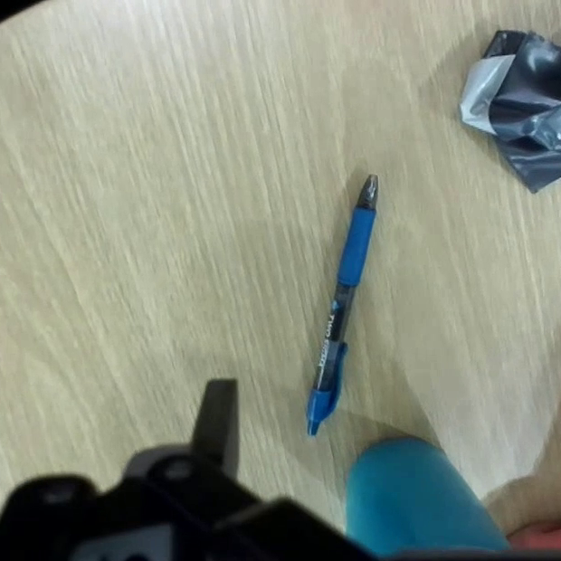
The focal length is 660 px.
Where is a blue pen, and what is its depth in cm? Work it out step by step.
Pixel: (327, 385)
Edges: (315, 435), (374, 175)
Span in pixels = √((374 − 315)² + (435 − 175)²) = 267 px
Physical span ≈ 13.7 cm
Depth = focal length × physical span ÷ span in pixels = 660 × 13.7 ÷ 267 = 33.9 cm
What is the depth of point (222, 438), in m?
0.129
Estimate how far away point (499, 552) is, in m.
0.099
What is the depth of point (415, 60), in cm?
29.9
